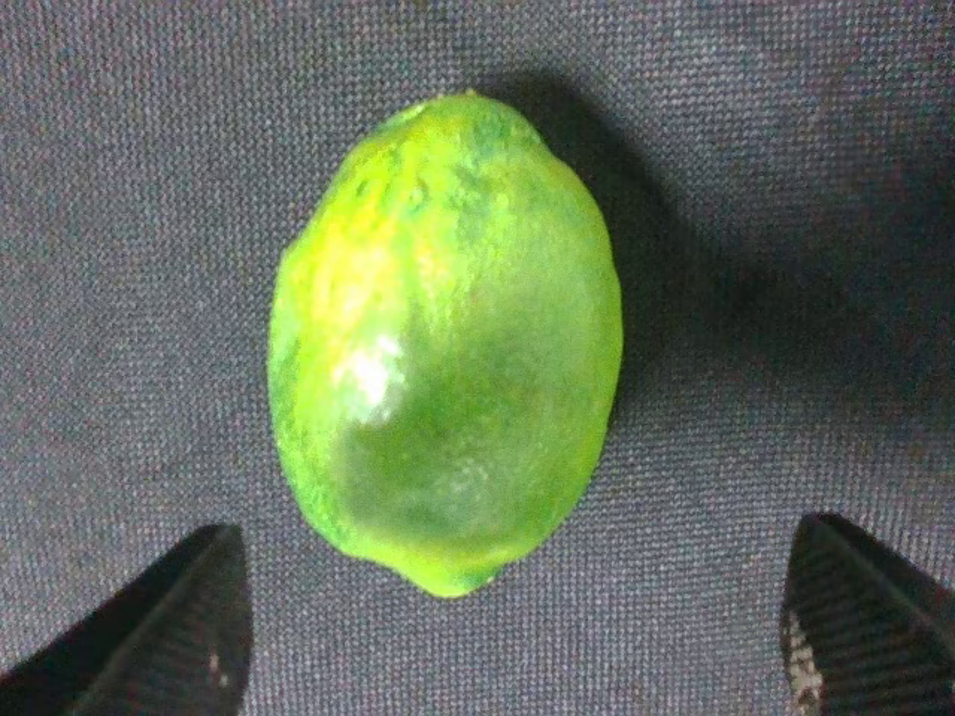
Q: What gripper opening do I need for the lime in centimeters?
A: In reality, the lime is 6.2 cm wide.
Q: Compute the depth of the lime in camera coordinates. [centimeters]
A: The camera's distance to the lime comes out to 13.8 cm.
